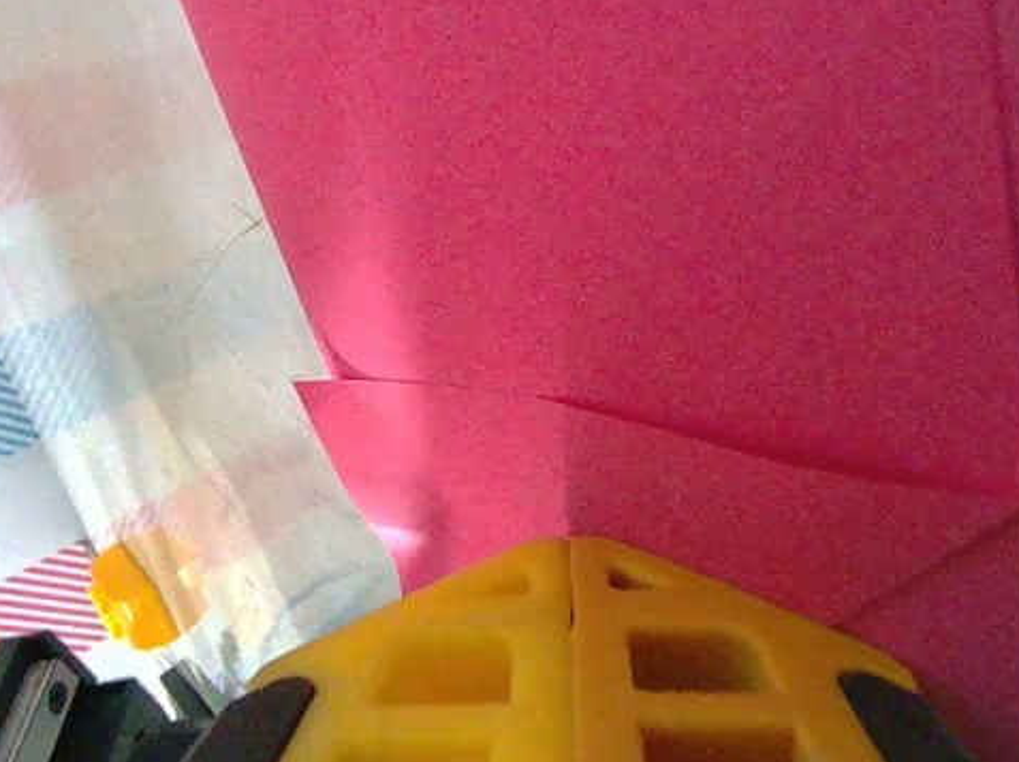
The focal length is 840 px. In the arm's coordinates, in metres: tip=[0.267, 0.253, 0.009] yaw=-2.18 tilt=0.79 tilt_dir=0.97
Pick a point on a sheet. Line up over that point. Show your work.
Sheet: pixel (635, 116)
Where the gripper would land: (587, 575)
Offset right in the picture ≈ 0.007 m
Offset up in the picture ≈ 0.054 m
Picture right, in the arm's axes = (cos(yaw), sin(yaw)) = (cos(-2.18), sin(-2.18)) = (-0.572, -0.820)
Picture up, in the arm's axes = (-sin(yaw), cos(yaw)) = (0.820, -0.572)
Move = offset right * picture right + offset up * picture up = 0.007 * (-0.572, -0.820) + 0.054 * (0.820, -0.572) = (0.040, -0.037) m
Target = tip + move = (0.267, 0.253) + (0.040, -0.037) = (0.307, 0.216) m
Distance to move = sqrt(0.040^2 + (-0.037)^2) = 0.054 m
Lined up before moving (within 0.02 m)? 0.054 >= 0.02, so no
